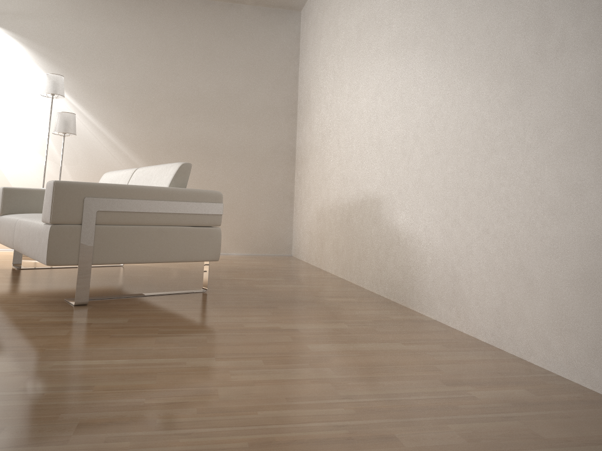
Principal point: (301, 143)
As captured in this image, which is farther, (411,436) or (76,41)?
(76,41)

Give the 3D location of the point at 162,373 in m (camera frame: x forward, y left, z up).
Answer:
(1.47, 0.39, -0.66)

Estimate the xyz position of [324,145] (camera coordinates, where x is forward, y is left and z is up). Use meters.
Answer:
(4.55, -0.21, -0.02)

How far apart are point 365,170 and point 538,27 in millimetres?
1810

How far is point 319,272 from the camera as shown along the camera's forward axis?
13.6 ft

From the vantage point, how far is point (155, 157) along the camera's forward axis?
5.44 m

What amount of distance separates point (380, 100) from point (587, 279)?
6.31 feet

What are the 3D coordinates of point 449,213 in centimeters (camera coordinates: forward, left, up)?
(231, -67, -32)

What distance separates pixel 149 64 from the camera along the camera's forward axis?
18.2ft

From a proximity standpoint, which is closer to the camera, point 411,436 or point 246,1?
point 411,436

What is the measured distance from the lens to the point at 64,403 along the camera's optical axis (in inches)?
47.9

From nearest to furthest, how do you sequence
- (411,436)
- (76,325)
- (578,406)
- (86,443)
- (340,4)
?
(86,443) → (411,436) → (578,406) → (76,325) → (340,4)

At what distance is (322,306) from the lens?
2.61 meters

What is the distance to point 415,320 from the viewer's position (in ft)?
7.71

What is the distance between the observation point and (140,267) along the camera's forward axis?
4030 millimetres

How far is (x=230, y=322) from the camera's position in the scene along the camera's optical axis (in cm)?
216

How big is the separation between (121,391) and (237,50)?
15.7 feet

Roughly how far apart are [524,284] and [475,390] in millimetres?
501

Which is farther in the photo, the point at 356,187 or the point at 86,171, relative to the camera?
the point at 86,171

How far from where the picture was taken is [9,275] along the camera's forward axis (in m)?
3.31

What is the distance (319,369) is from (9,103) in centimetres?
485

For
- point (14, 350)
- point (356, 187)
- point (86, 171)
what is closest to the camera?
point (14, 350)

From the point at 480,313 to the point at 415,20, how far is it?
1558mm
